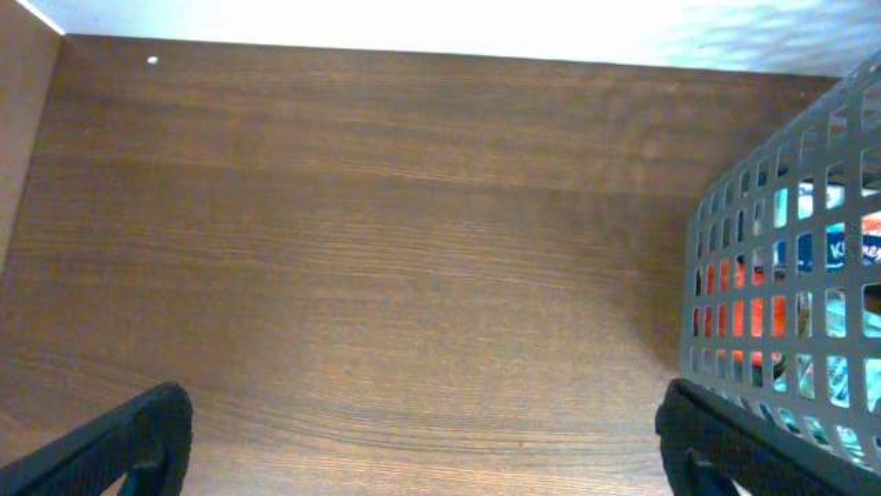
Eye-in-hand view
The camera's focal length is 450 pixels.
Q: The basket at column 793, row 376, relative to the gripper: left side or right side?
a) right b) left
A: a
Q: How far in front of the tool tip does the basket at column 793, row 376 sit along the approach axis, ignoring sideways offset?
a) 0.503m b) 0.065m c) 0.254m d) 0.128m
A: d
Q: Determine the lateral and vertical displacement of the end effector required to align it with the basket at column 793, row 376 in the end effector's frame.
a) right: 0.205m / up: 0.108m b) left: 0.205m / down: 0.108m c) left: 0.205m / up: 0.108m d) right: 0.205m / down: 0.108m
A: d
